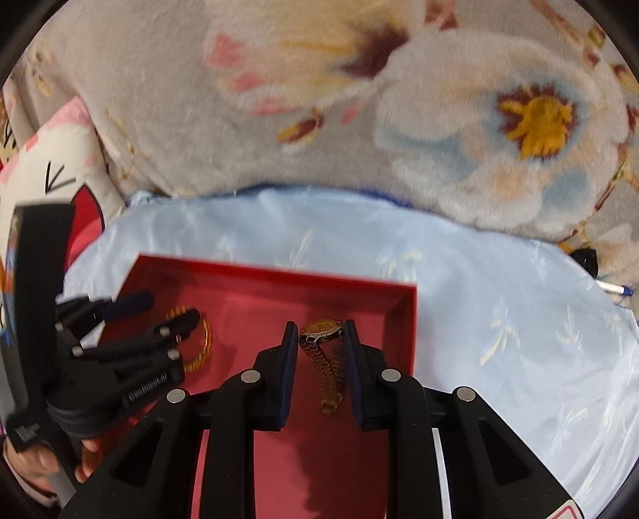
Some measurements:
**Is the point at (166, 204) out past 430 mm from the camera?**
Nope

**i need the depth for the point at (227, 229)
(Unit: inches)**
Estimated at 10.1 in.

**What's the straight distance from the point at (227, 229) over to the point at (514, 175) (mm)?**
That's roughly 286 mm.

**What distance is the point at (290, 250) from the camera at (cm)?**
The depth is 21.8 cm.

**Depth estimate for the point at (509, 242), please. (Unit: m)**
0.191 m or so.

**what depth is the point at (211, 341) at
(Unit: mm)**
That's 186 mm.

